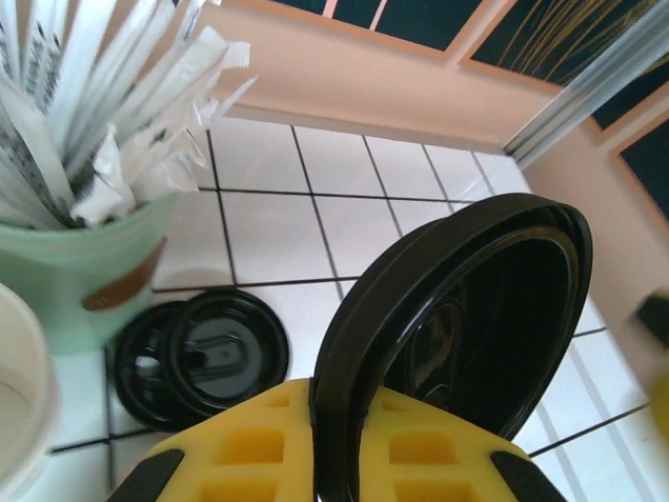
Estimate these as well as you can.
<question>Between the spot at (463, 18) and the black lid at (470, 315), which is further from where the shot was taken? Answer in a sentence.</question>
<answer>Of the black lid at (470, 315) and the spot at (463, 18), the one with the larger depth is the spot at (463, 18).</answer>
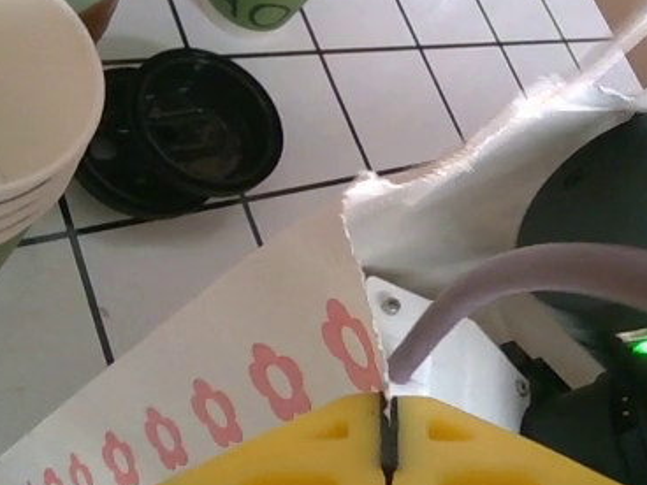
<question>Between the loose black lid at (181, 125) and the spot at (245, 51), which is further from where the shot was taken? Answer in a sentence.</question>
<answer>Of the spot at (245, 51) and the loose black lid at (181, 125), the one with the larger depth is the spot at (245, 51).</answer>
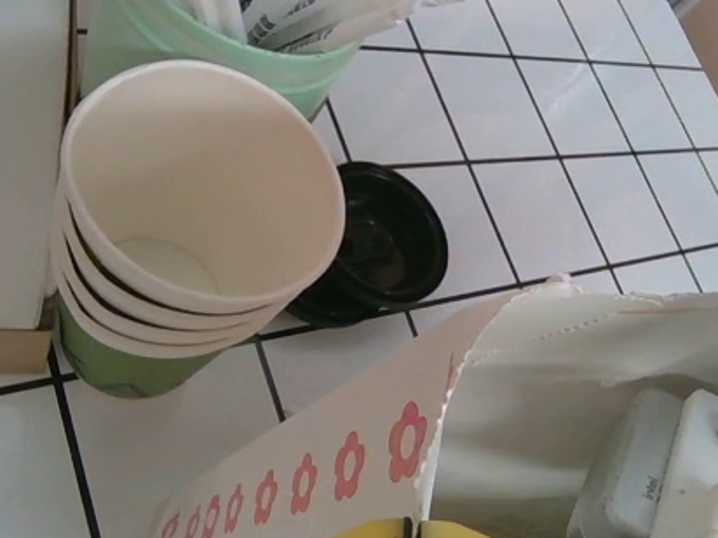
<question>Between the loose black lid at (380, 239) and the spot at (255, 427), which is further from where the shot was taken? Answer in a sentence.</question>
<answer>Of the spot at (255, 427) and the loose black lid at (380, 239), the one with the larger depth is the loose black lid at (380, 239).</answer>
